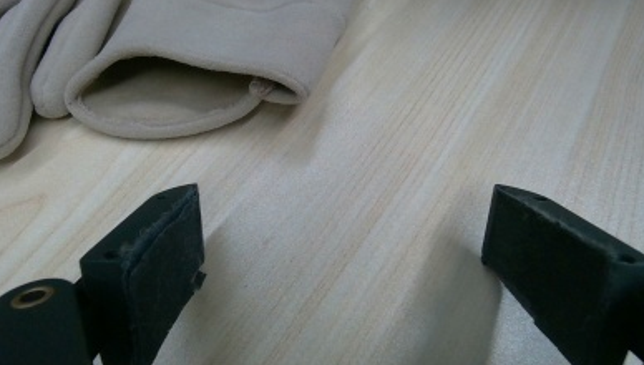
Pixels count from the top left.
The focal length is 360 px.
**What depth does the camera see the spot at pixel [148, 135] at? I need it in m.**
0.122 m.

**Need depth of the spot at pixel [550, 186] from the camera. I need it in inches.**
4.6 in.

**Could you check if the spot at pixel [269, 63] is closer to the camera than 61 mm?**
Nope.

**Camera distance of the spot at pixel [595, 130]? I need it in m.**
0.129 m.

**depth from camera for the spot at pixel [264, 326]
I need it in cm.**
9.6 cm.

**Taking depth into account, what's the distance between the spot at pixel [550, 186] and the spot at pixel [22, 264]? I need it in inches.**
6.4 in.

